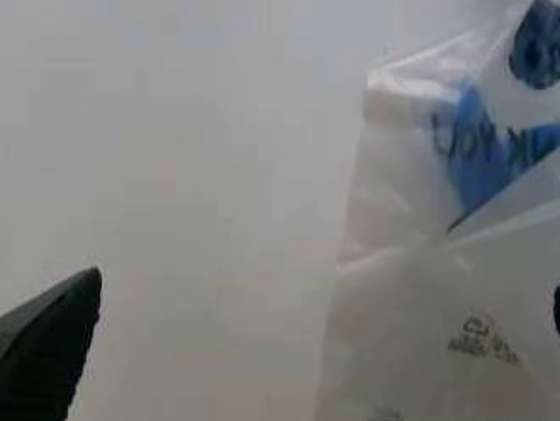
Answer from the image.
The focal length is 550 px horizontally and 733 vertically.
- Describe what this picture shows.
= A see-through plastic bag with blue printing lies on a plain pale surface, with dark gripper fingers showing at the edges.
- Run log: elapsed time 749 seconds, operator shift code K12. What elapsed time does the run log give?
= 749 seconds
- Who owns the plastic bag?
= Can't tell from the photo
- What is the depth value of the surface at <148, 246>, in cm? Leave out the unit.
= 47.2
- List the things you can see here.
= Printed plastic bag, pale surface, dark gripper fingers
